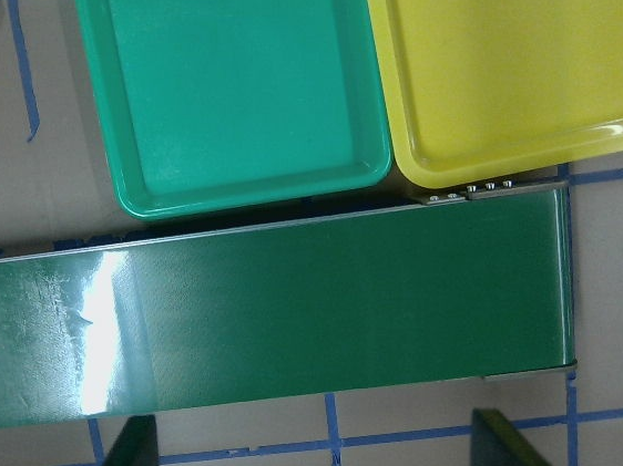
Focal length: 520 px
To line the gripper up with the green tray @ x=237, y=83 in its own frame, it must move 16 cm up.
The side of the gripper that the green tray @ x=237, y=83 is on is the left.
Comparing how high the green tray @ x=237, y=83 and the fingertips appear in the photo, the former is higher.
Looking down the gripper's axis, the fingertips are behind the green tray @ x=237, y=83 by 33 cm.
